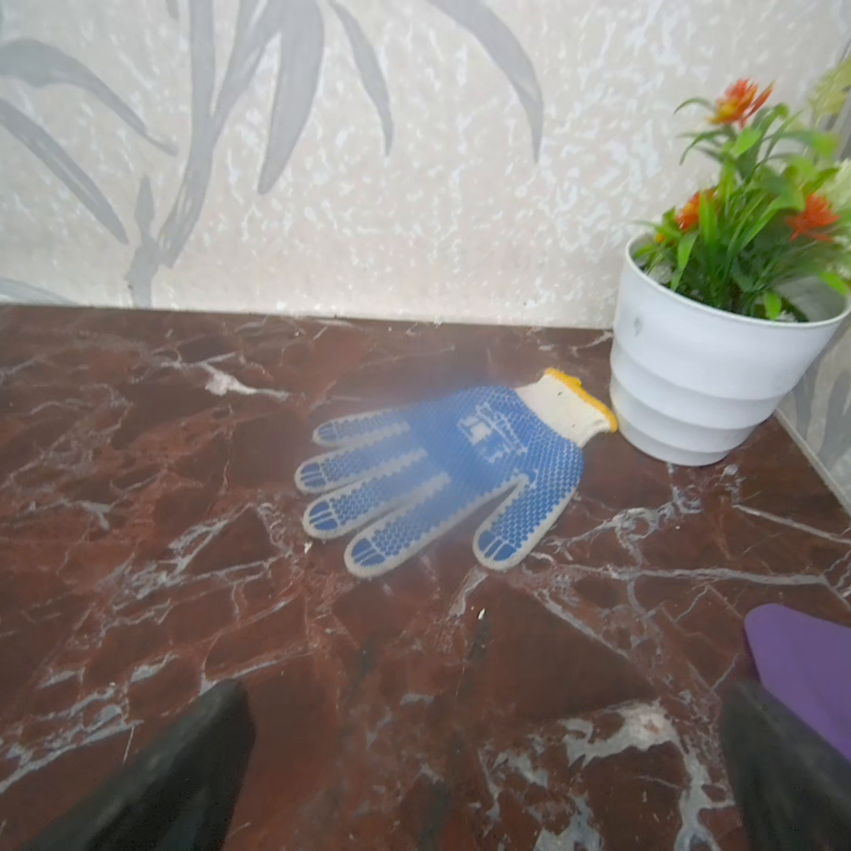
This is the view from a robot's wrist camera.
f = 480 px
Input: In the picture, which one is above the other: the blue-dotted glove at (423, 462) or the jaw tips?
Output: The blue-dotted glove at (423, 462).
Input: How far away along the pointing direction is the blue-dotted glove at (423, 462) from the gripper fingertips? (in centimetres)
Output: 20.9
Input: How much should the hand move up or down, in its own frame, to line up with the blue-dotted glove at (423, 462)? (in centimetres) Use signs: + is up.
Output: -7.2
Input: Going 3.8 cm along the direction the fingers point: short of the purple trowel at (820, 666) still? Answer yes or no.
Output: Yes.
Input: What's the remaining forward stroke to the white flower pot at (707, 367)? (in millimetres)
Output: 195
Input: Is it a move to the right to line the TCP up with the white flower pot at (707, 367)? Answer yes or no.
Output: Yes.
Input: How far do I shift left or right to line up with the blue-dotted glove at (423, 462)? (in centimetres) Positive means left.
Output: 4.3
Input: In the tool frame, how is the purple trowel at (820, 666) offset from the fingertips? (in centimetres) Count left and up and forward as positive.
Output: [-15.4, -10.3, 9.1]
